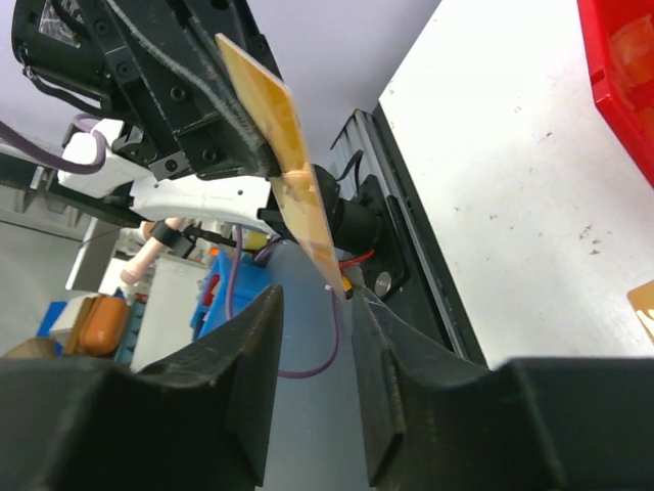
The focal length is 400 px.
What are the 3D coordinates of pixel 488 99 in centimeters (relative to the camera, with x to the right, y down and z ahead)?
(16.8, -14.8, 41.0)

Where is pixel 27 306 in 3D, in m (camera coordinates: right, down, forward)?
(-1.953, 0.408, 2.608)

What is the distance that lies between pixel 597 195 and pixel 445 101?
24.9 centimetres

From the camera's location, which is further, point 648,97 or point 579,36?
point 579,36

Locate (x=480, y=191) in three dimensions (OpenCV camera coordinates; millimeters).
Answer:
(149, -50, 384)

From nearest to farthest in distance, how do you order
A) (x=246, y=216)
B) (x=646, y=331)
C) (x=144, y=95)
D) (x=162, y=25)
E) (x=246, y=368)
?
1. (x=246, y=368)
2. (x=162, y=25)
3. (x=144, y=95)
4. (x=646, y=331)
5. (x=246, y=216)

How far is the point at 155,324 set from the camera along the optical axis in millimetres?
2653

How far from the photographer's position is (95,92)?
244mm

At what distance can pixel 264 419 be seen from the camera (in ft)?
0.355

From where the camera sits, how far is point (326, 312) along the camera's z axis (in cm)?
59.7

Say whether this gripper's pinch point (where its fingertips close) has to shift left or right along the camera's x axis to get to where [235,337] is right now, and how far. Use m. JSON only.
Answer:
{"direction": "left", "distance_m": 0.018}

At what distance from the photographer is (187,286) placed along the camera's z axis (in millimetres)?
2880

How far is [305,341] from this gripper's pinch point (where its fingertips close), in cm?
50.4

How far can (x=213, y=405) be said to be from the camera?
2.28 inches

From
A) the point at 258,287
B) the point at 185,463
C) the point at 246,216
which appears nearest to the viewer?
the point at 185,463

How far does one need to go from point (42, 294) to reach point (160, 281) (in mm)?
769

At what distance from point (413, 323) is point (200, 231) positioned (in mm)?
643

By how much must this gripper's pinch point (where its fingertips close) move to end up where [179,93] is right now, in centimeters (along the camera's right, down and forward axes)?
(-6.2, -8.6, 2.9)

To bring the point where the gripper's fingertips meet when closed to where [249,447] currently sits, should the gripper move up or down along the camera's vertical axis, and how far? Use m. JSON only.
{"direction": "down", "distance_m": 0.026}

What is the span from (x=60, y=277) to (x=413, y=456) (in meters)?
3.286

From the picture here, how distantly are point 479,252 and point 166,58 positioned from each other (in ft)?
0.990

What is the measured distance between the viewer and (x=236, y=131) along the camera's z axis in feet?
0.447

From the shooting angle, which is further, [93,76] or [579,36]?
[579,36]

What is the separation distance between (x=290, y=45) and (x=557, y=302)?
0.547 meters

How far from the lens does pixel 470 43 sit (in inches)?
18.46

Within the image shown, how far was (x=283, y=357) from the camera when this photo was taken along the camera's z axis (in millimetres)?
691

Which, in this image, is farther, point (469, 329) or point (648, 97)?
point (469, 329)
